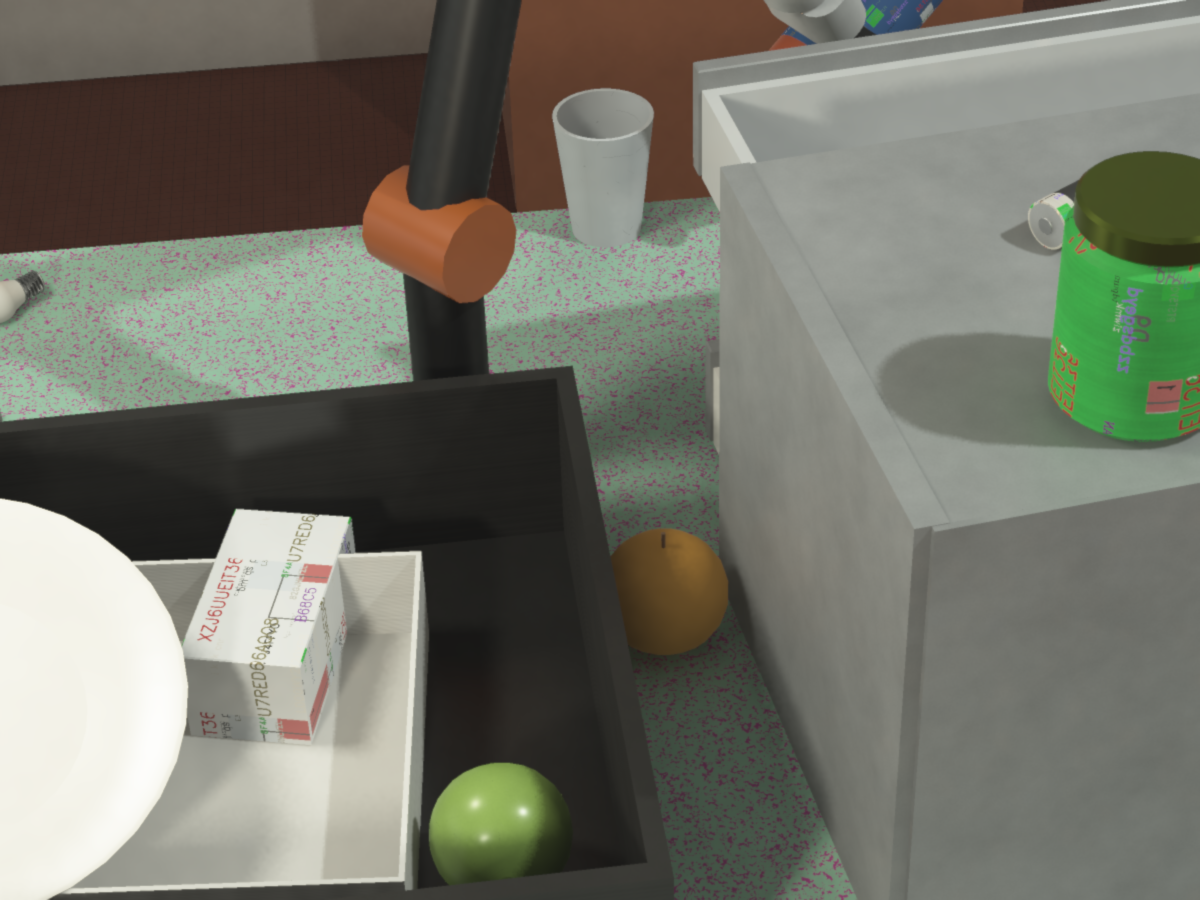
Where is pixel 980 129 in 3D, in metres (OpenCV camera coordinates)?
(0.204, -0.172, 1.320)

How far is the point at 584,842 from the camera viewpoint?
1310 mm

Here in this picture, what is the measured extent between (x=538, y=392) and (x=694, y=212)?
0.388 m

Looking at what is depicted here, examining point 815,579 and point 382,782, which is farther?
point 382,782

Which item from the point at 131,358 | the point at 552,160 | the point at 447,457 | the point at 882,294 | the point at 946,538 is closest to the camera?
the point at 946,538

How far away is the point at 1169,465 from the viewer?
1094 mm

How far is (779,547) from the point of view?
131.3 cm

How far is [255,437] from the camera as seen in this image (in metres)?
1.436

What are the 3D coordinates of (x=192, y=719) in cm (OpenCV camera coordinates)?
(-22.6, 15.0, 136.7)

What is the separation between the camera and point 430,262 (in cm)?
140.4

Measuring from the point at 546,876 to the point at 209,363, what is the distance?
0.629m

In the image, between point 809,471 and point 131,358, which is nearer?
point 809,471

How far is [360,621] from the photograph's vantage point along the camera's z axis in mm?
1431

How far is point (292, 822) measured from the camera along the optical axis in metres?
1.323

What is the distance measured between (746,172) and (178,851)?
469 millimetres

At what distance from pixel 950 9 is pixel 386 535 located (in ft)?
5.064

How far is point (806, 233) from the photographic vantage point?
124.7 centimetres
